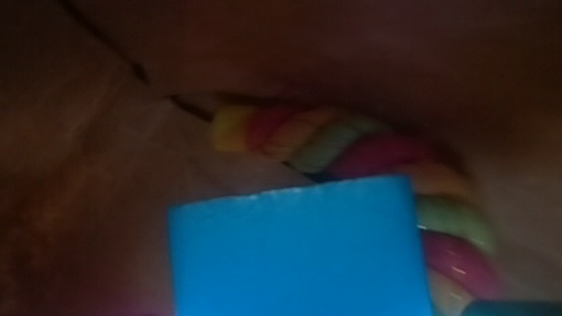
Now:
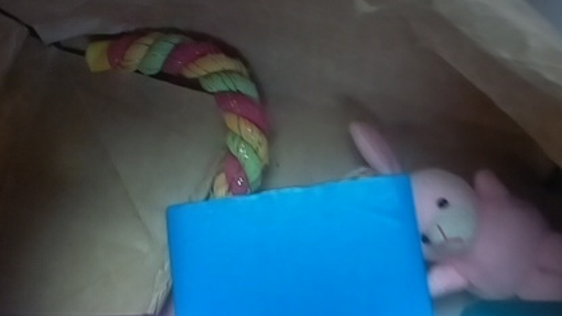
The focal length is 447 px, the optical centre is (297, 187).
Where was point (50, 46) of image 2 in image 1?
[163, 99]
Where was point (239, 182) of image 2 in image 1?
out of view
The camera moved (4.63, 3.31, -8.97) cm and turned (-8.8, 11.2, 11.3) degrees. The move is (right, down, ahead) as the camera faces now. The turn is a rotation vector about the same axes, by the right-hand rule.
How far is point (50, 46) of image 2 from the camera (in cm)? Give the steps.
In image 1: (163, 99)
Lens distortion: too large to triangulate
Depth ≈ 21.4 cm
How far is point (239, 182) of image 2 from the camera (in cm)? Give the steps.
In image 1: out of view, so can't triangulate
Depth ≈ 20.5 cm
